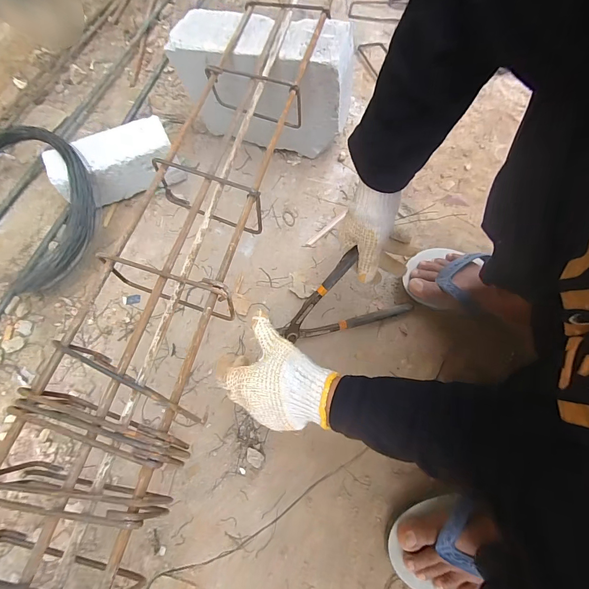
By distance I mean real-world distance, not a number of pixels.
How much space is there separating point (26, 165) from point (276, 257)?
0.536 meters

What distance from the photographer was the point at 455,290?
0.482 m

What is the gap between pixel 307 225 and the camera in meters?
0.595

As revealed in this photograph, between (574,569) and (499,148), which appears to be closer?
(574,569)

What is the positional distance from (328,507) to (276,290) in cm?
31.7

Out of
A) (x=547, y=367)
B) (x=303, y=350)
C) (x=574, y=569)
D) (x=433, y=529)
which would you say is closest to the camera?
(x=574, y=569)

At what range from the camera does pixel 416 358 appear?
0.496 metres

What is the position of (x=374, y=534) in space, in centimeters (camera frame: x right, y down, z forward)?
(10.2, 30.5, 41.6)

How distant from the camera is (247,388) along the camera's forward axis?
0.342m

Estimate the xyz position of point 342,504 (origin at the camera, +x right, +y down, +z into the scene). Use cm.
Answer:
(6.3, 27.5, 42.9)

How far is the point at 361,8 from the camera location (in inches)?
32.38

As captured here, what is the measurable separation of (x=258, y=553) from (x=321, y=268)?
0.408m

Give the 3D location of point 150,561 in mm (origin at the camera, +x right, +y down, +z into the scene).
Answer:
(-174, 323, 396)

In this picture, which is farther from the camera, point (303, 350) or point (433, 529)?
point (303, 350)

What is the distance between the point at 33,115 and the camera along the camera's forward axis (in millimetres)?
684

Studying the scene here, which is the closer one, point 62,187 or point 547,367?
point 547,367

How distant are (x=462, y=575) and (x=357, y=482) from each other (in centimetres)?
14.5

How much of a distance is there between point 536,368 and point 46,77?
1.064 metres

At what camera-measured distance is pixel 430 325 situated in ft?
1.670

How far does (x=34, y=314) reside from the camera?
0.516m

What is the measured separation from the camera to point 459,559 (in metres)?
0.374

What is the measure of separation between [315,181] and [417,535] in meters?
0.569

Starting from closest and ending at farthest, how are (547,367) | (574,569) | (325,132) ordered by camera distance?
1. (574,569)
2. (547,367)
3. (325,132)
